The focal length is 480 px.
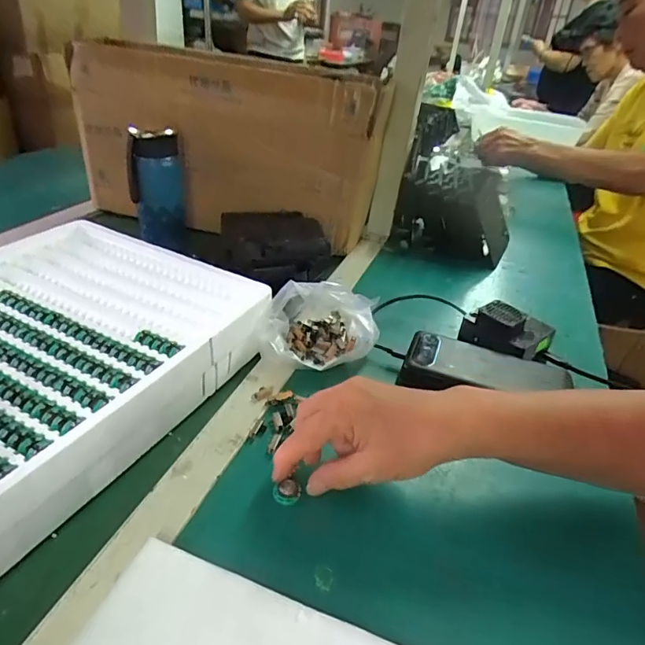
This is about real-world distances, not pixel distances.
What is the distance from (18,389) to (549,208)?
102.0 centimetres

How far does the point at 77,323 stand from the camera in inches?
16.98

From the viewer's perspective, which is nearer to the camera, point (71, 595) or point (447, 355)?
point (71, 595)

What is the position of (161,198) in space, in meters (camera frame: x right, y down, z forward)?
(-0.216, -0.166, 0.642)

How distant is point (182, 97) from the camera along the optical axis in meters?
0.632

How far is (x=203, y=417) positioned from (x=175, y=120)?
1.427 feet

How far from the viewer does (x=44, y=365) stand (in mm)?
377

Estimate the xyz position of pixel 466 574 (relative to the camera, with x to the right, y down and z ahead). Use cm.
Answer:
(9.6, 16.9, 32.1)

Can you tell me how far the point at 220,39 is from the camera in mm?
2379

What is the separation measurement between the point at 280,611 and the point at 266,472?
105 millimetres

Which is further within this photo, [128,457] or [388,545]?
[128,457]

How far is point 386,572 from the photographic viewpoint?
1.029 ft

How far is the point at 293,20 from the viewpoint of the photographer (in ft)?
7.650

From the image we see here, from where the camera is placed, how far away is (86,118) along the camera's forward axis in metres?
0.678

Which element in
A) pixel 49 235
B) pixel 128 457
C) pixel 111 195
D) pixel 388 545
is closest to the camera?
pixel 388 545

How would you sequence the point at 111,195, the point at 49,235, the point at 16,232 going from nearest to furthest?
the point at 49,235 → the point at 16,232 → the point at 111,195

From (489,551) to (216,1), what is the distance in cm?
284.6

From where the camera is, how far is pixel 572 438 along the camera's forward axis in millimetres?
317

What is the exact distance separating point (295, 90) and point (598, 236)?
87.2 cm

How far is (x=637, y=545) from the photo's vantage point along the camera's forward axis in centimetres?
34.3

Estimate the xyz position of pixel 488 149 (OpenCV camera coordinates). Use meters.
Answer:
(0.358, -0.375, 1.037)

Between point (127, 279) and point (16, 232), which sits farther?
point (16, 232)

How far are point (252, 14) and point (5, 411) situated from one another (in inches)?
99.30
